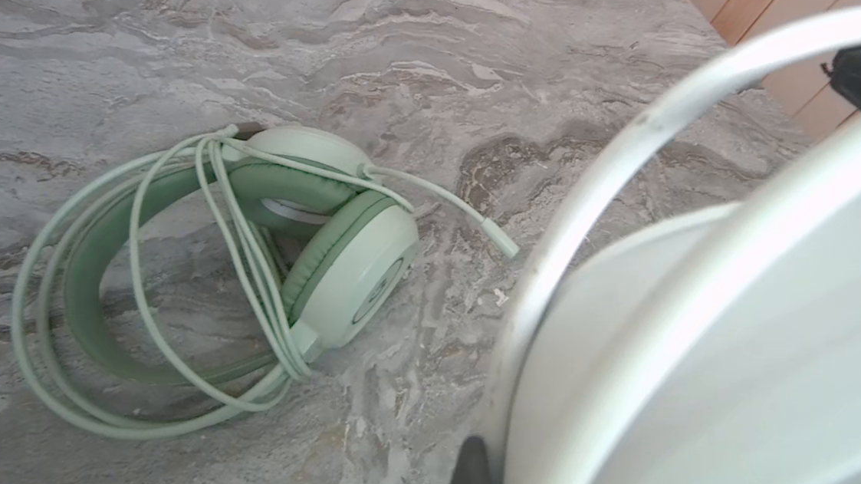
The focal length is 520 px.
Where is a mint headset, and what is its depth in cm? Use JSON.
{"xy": [288, 184], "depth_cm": 32.6}
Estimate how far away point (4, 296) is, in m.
0.326
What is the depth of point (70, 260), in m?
0.299
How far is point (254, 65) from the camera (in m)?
0.482
